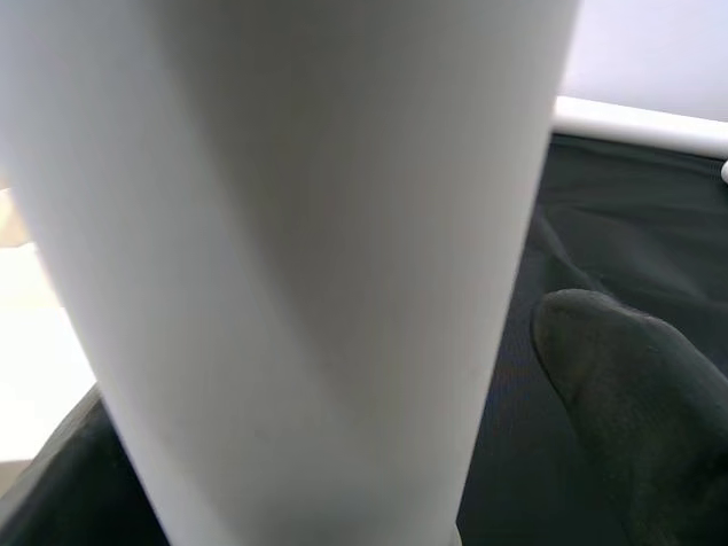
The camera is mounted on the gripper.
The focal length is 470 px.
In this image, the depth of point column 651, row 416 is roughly 63 mm.
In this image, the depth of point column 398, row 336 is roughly 63 mm.
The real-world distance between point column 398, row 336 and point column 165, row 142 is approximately 36 mm.
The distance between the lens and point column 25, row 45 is 43 mm.
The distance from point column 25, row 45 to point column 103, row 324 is 34 mm.
